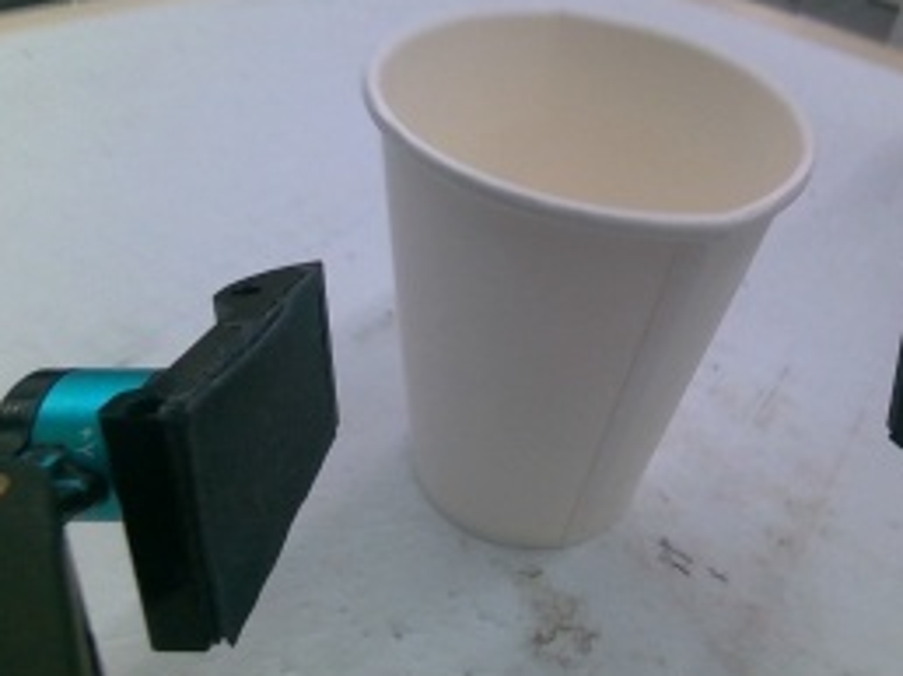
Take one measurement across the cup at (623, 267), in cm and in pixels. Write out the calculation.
Actual span ~ 6.1 cm
Endpoints: (396, 296), (757, 250)
Apparent span = sqrt((757 - 396)**2 + (296 - 250)**2) = 364 px
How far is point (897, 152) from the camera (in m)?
0.35
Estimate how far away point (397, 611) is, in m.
0.14
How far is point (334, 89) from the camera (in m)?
0.32
